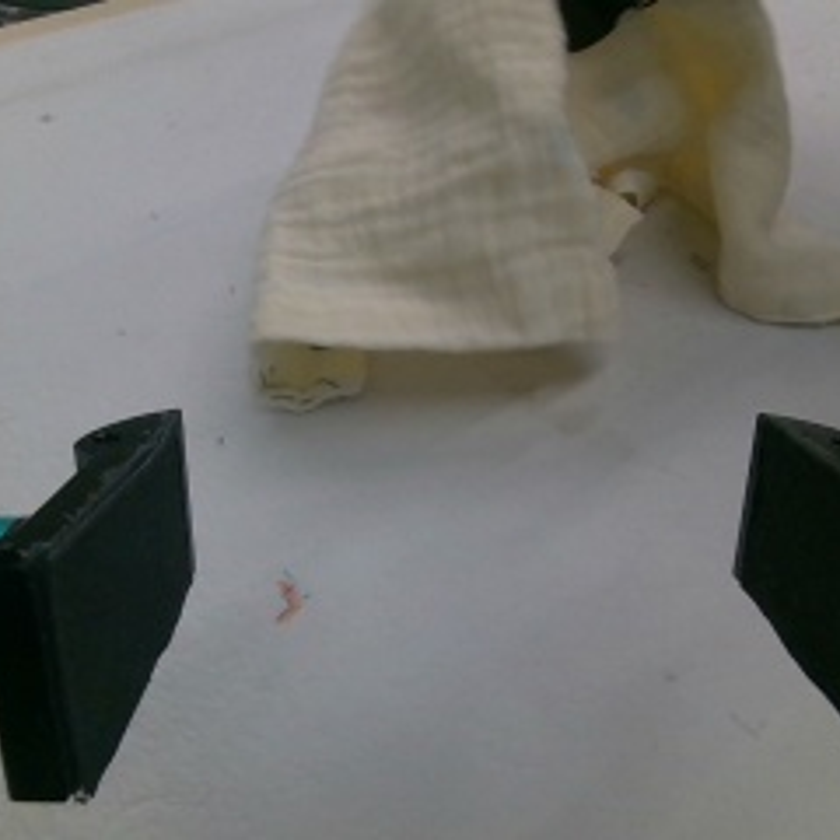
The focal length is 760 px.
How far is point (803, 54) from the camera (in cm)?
39.7
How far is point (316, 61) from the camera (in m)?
0.383
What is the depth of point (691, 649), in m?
0.172
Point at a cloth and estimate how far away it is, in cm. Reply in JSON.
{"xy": [449, 218], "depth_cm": 20.3}
